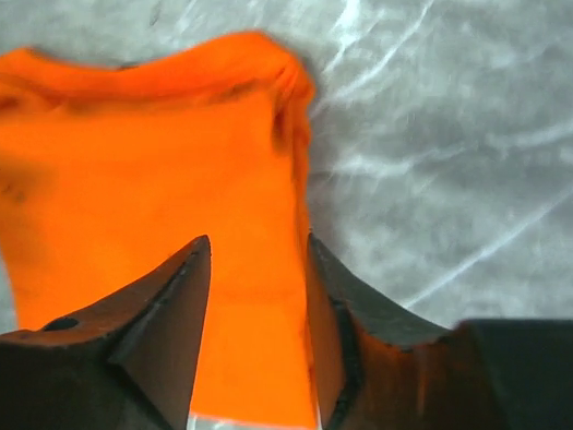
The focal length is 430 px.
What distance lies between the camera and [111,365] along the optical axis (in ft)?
0.205

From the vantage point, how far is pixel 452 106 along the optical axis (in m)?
0.185

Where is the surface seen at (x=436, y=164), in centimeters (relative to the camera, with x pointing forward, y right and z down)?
(19.8, 6.9, -2.3)

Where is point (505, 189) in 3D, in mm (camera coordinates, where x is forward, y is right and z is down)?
(194, 98, -12)

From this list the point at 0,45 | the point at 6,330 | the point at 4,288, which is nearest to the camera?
the point at 0,45

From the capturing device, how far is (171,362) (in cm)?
9.8

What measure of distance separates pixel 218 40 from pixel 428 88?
0.317 ft

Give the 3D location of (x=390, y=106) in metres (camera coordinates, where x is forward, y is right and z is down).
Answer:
(0.192, 0.046, -0.049)

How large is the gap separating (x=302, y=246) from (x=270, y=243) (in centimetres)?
1.6

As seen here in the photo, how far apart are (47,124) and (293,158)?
131mm

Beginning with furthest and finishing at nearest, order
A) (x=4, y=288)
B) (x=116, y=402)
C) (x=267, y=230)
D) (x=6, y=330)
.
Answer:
(x=6, y=330), (x=4, y=288), (x=267, y=230), (x=116, y=402)

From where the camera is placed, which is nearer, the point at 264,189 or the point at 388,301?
the point at 388,301

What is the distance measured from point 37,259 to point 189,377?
20.0 centimetres

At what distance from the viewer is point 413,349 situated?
0.044m

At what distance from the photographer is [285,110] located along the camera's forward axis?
0.189 metres

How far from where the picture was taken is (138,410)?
75 millimetres

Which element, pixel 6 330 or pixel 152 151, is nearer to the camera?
pixel 152 151

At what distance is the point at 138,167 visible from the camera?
0.216 meters

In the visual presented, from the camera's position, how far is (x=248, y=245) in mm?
216

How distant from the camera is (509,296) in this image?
8.57 inches

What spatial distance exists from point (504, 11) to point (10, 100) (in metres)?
0.248

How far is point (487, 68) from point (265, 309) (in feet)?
0.506
